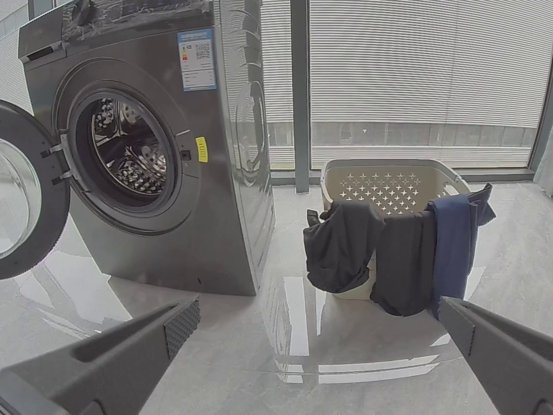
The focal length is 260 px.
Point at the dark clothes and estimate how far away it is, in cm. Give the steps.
Location: (372, 246)
Edge pixels: (303, 233), (372, 255)
Apparent size = √((372 − 303)² + (255 − 233)²) = 72 px
True size ≈ 16.3 cm
Depth = focal length × true size ÷ apparent size = 260 × 16.3 ÷ 72 = 58.9 cm
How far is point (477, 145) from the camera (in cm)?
134.7
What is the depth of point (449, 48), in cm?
111.9
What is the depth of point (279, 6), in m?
1.01
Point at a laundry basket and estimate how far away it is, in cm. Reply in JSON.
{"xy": [392, 187], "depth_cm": 80.0}
